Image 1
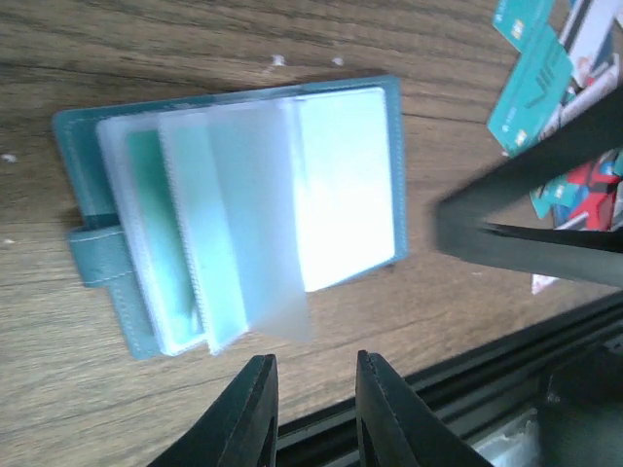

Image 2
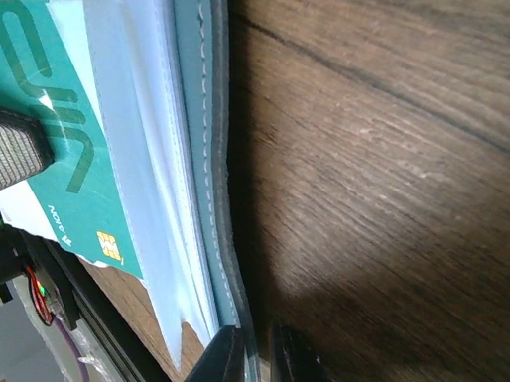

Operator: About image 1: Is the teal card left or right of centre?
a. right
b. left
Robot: a
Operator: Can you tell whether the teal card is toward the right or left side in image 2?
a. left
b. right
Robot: a
